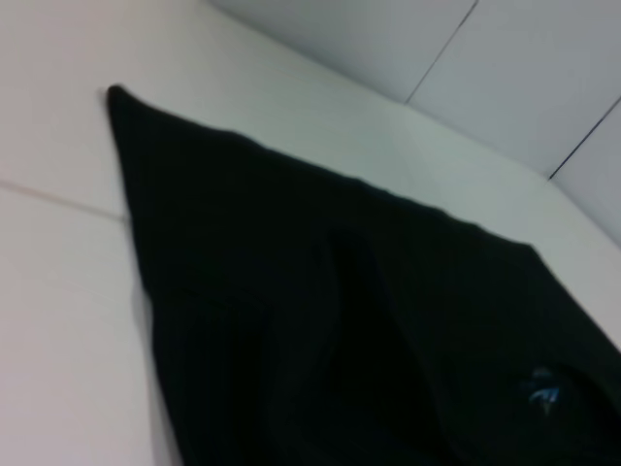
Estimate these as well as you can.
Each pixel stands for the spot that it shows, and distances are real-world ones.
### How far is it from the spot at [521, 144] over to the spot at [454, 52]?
0.268 metres

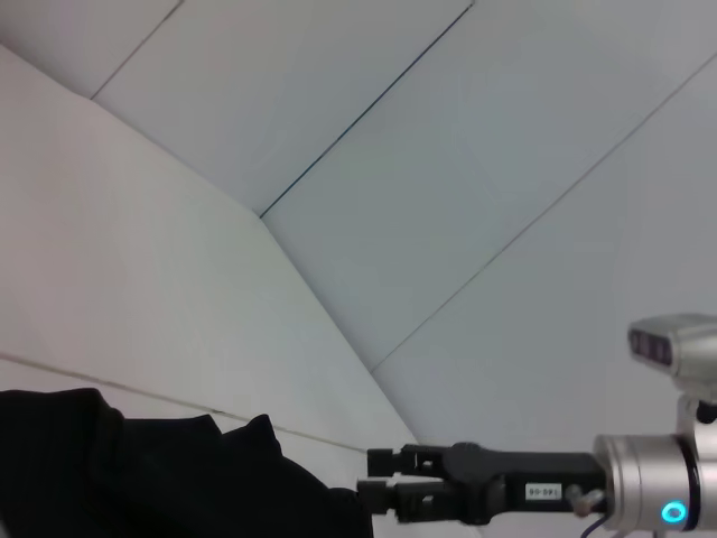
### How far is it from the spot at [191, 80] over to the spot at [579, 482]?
0.778 metres

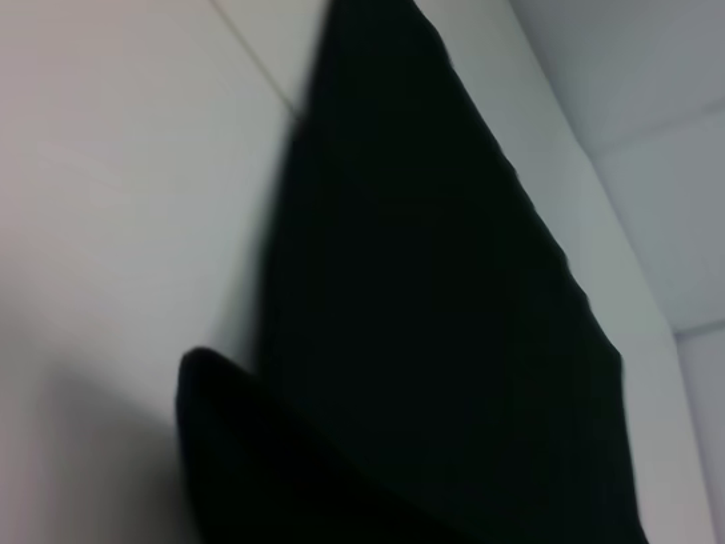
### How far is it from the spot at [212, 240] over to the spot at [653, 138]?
0.859 metres

